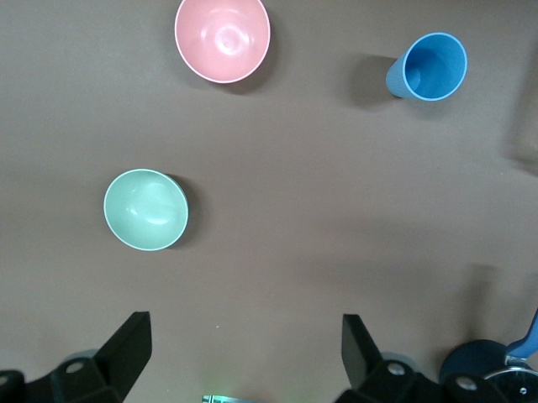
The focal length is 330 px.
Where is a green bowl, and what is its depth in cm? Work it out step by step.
Location: (146, 207)
Endpoints: (104, 209), (187, 209)
Size in pixels = 187 − 104 = 83 px
True size ≈ 13.5 cm
Depth = focal length × true size / size in pixels = 330 × 13.5 / 83 = 53.7 cm
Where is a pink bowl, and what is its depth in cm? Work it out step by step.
Location: (223, 35)
Endpoints: (176, 41), (269, 41)
Size in pixels = 269 − 176 = 93 px
True size ≈ 13.6 cm
Depth = focal length × true size / size in pixels = 330 × 13.6 / 93 = 48.3 cm
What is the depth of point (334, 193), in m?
0.567
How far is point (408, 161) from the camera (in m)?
0.553
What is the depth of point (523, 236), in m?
0.581
